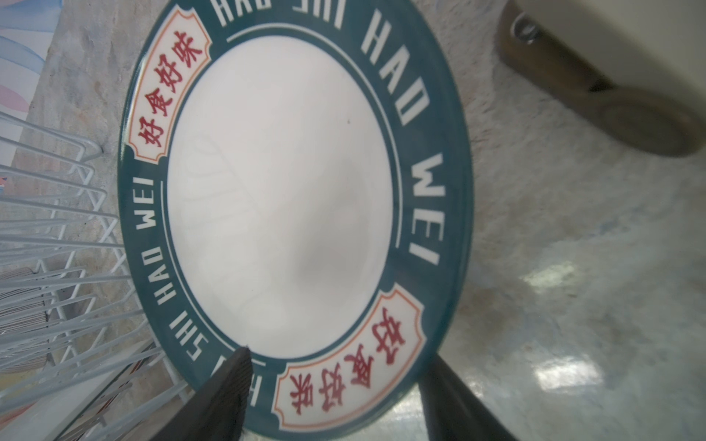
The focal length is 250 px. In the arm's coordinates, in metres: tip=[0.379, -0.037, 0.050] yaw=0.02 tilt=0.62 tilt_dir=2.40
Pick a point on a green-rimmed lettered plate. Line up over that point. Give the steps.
Green-rimmed lettered plate: at (278, 191)
Where the gripper would land: (342, 347)
Error right in the image: about -0.040 m
Error up in the image: about 0.062 m
Image right, in the arm's axes = (cos(yaw), sin(yaw)) = (cos(0.02), sin(0.02)) = (1.000, 0.020)
Image up, in the arm's axes = (-sin(yaw), cos(yaw)) = (-0.020, 1.000)
Move = error right * image right + error up * image up = -0.040 * (1.000, 0.020) + 0.062 * (-0.020, 1.000) = (-0.041, 0.061) m
New position = tip + move = (0.379, -0.037) + (-0.041, 0.061) = (0.338, 0.024) m
Length of the move = sqrt((-0.041)^2 + 0.061^2) = 0.073 m
Lined up before moving (within 0.02 m)? 0.073 >= 0.02, so no
